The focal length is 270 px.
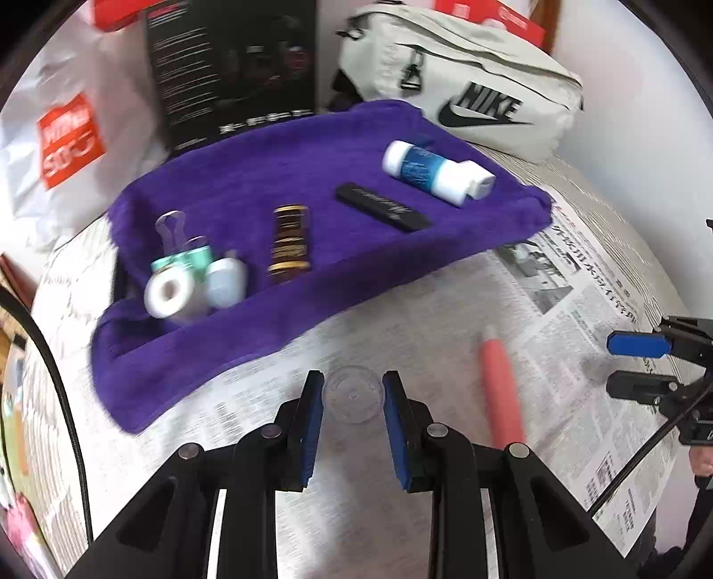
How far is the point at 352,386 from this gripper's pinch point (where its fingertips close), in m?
0.005

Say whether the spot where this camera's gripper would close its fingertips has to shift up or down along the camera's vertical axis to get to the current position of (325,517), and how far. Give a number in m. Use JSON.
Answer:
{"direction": "down", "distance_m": 0.064}

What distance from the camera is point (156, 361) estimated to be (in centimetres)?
10.6

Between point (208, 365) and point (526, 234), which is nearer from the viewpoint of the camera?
point (208, 365)

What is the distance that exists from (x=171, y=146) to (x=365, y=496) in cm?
41.0

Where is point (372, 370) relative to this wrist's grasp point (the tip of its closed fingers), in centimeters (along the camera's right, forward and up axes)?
(1.1, 1.3, 0.2)

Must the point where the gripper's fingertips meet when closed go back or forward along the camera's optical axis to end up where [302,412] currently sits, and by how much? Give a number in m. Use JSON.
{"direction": "back", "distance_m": 0.041}

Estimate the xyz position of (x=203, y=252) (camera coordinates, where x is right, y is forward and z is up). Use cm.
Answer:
(-9.4, 15.3, 3.6)

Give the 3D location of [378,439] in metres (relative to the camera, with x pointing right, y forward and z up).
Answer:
(0.013, 0.125, -0.065)

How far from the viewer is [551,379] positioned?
14.1 cm

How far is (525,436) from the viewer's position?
114mm

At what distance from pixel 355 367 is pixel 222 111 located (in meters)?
0.34

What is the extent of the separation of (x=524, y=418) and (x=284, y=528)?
0.14 metres

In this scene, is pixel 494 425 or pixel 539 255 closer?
pixel 494 425

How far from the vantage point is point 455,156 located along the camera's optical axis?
0.24m

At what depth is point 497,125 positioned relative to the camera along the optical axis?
0.27 meters

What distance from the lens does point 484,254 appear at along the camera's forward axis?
7.65 inches

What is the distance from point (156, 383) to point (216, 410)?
3.6 centimetres

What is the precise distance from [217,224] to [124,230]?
0.262ft

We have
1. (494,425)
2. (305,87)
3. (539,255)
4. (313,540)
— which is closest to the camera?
(313,540)

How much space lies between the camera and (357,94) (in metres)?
0.32

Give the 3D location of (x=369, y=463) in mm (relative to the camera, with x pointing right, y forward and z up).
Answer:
(8, 118, -75)

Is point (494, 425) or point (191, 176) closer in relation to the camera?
point (494, 425)

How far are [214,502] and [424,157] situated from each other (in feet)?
0.83

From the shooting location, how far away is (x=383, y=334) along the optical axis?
15.6 cm

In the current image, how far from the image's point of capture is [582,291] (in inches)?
7.14

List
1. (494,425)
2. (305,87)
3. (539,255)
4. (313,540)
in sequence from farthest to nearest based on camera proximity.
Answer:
(305,87) > (539,255) > (494,425) > (313,540)
